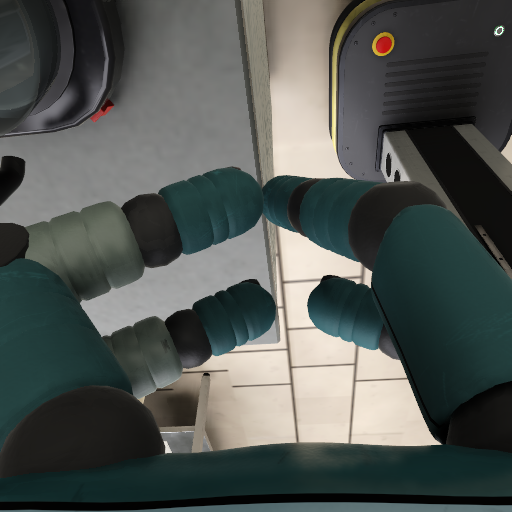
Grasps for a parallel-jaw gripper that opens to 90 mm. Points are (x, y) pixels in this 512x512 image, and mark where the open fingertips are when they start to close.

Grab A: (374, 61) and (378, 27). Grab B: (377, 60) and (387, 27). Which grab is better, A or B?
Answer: B

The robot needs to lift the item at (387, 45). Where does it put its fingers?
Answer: [[379, 58], [387, 30]]

